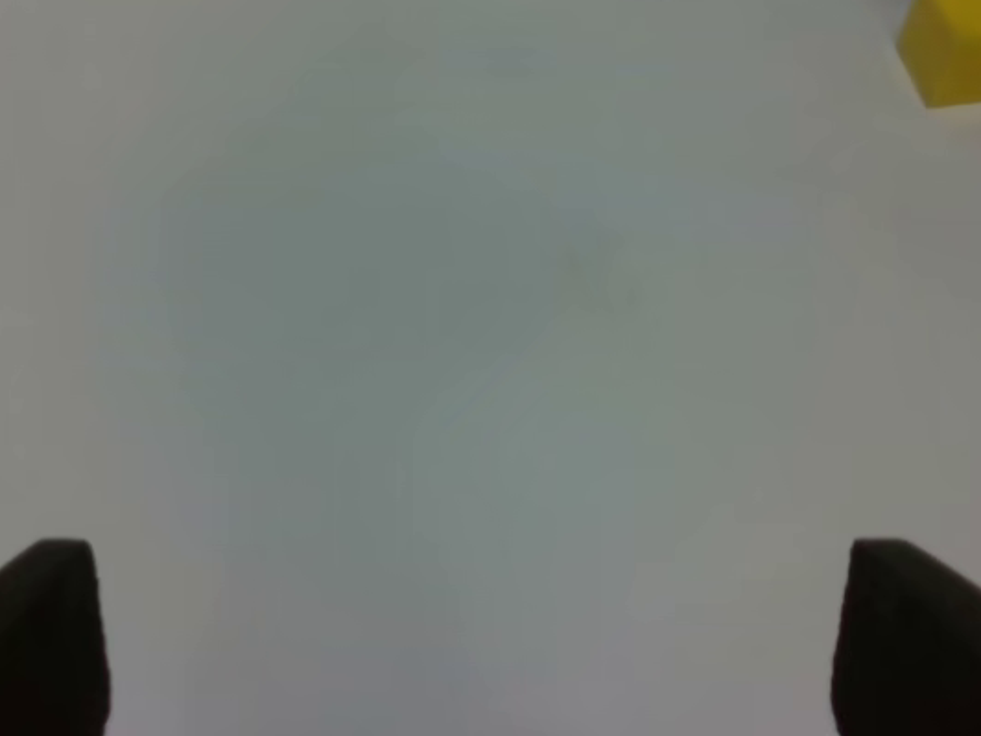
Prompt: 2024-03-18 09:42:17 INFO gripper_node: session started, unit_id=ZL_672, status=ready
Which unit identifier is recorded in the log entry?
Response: The recorded unit identifier is ZL_672.

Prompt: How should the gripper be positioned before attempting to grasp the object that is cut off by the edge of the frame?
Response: The gripper should first be moved toward the upper right until the object lies centrally between its two fingers.

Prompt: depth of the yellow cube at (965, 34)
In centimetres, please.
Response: 46.7

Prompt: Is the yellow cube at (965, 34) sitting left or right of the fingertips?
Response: right

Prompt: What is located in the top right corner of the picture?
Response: It is a yellow, block-like object that is only partly in view.

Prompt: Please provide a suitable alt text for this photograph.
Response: A blurry view of a plain greyish surface between two dark gripper fingers, with part of a yellow block at the edge.

